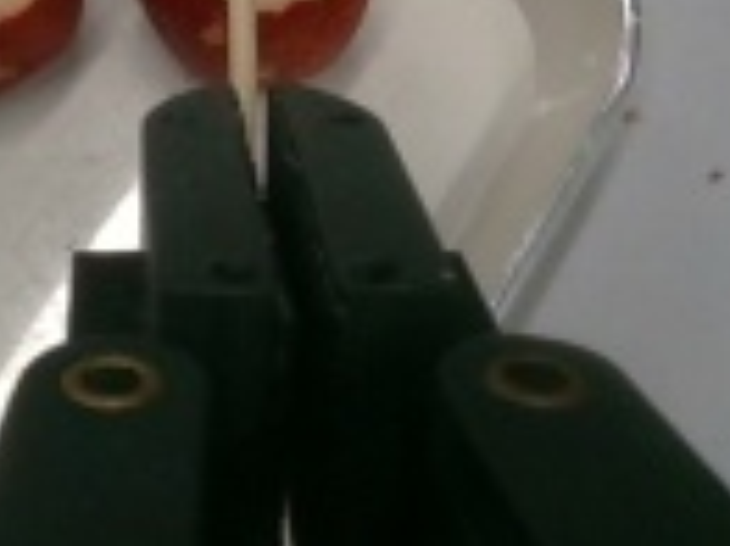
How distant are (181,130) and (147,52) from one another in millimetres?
73

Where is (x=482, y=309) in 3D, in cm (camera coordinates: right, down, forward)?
(0.7, 0.2, 8.0)

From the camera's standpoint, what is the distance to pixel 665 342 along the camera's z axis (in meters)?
0.167

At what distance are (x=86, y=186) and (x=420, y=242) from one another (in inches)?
3.37

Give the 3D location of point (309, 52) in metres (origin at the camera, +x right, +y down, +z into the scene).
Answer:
(-0.007, -0.028, 0.155)

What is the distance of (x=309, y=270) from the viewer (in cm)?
8.2

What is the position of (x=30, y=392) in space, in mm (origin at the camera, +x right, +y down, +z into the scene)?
(-19, 7, 68)

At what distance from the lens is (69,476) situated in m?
0.062

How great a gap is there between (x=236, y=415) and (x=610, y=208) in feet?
0.340

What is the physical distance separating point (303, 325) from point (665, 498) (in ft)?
0.086

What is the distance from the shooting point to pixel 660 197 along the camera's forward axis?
0.174m

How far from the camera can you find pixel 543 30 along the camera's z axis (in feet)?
0.572

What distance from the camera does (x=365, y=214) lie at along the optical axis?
0.084 meters

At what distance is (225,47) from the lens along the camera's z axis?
151mm

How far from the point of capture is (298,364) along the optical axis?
83 mm

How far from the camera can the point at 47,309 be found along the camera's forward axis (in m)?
0.150
